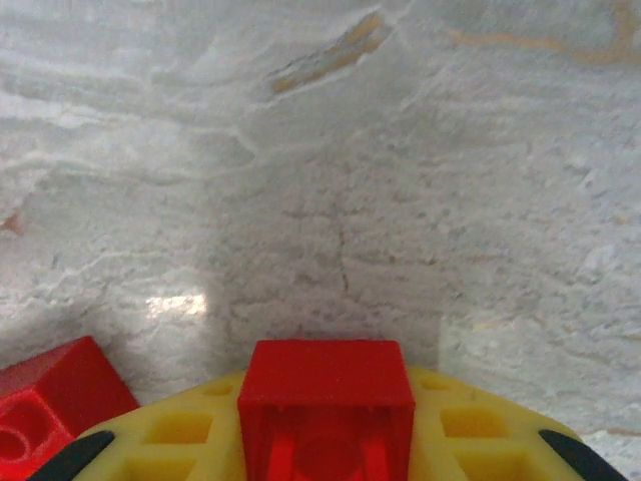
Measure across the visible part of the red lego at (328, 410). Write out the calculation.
Real span: about 3.0 cm
Edge pixels: (238, 410), (413, 410)
Span in pixels = 413 - 238 = 175 px
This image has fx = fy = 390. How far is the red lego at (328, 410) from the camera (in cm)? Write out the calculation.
Depth = focal length * real span / span in pixels = 390 * 3.0 / 175 = 6.7 cm
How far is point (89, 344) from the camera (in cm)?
9.3
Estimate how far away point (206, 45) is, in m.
0.07
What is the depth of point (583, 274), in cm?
8.4
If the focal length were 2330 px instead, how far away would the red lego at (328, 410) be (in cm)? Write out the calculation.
Depth = focal length * real span / span in pixels = 2330 * 3.0 / 175 = 39.9 cm
